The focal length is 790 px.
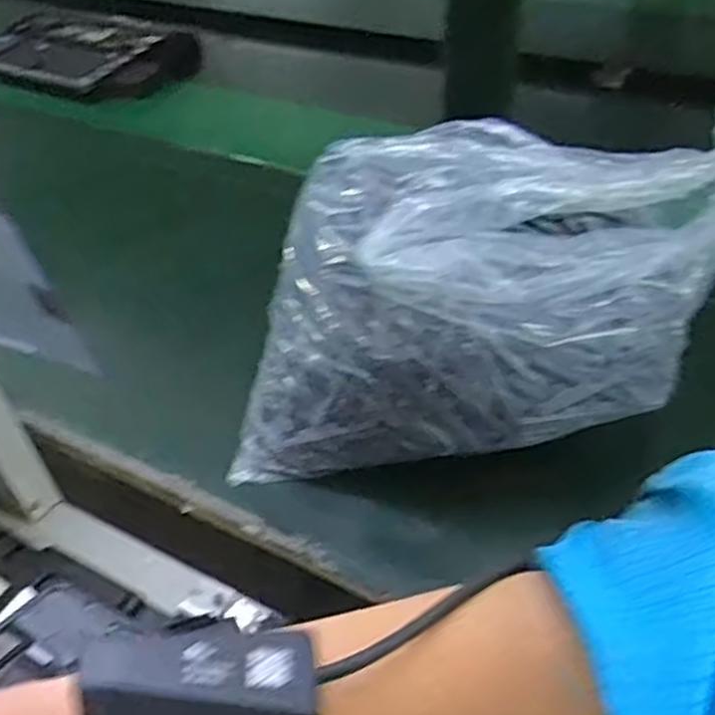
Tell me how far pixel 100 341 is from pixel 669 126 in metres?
0.601

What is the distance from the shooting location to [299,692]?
0.741ft

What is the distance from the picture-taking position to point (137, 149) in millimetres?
834

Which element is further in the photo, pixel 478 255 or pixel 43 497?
pixel 43 497

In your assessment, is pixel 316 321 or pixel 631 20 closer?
pixel 316 321

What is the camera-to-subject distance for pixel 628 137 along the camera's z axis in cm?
86.4

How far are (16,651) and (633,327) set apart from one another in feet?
1.313

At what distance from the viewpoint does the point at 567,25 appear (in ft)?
3.842

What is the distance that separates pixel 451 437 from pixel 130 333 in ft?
1.214

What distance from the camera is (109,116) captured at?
98.1 centimetres

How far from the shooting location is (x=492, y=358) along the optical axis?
1.537ft

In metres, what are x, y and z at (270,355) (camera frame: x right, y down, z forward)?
(-0.061, -0.001, 0.546)

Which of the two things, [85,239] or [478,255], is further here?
[85,239]

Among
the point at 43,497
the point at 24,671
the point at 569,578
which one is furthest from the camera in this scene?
the point at 43,497

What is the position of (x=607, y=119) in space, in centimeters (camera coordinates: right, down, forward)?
(26.8, -25.4, 87.5)

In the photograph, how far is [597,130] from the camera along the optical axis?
886mm

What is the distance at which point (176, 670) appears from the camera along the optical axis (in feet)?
0.724

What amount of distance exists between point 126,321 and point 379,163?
30.9 centimetres

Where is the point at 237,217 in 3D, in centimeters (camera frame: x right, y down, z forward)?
(-12.0, -13.9, 78.9)

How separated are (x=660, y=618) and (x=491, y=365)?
0.268 m

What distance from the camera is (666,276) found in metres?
0.483

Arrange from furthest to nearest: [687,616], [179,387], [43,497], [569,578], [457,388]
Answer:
[179,387] → [43,497] → [457,388] → [569,578] → [687,616]

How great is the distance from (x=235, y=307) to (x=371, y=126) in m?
0.298
